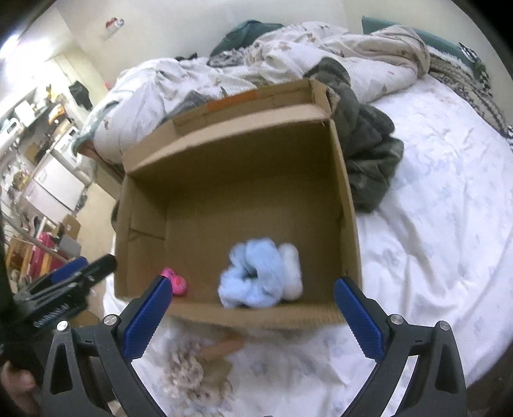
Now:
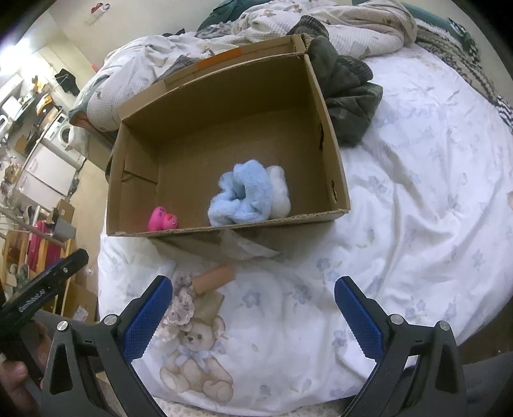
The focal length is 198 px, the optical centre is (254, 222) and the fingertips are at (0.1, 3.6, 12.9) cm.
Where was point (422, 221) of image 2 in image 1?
[430, 297]
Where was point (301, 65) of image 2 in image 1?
[326, 133]
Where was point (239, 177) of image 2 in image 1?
[252, 261]
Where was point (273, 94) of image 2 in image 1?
[292, 159]
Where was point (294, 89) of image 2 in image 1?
[315, 155]
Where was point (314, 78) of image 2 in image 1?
[339, 150]
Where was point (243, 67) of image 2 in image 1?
[261, 130]
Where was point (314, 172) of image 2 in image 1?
[328, 249]
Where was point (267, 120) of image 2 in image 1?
[283, 184]
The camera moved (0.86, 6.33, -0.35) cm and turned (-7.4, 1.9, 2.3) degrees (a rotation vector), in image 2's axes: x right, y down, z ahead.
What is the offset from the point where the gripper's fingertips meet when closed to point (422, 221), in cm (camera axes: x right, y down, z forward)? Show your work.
Same point in image 1: (430, 297)
Lens distortion: too large to triangulate
Estimated depth ~ 17.7 cm
Right of the camera ~ 20.5 cm
Down from the camera ~ -0.2 cm
Offset = (right, down, depth) - fingertips = (20.5, -0.2, 17.7) - (0.1, 3.6, 12.9) = (20.4, -3.8, 4.8) cm
Is that point where the fingertips would close? no
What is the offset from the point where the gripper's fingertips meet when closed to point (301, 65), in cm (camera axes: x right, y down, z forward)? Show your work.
Same point in image 1: (326, 133)
Lens distortion: too large to triangulate
Estimated depth ~ 16.9 cm
Right of the camera ~ 5.4 cm
Down from the camera ~ -18.1 cm
Offset = (right, down, depth) - fingertips = (5.4, -18.1, 16.9) - (0.1, 3.6, 12.9) = (5.3, -21.7, 4.0) cm
Is that point where the fingertips would close? no
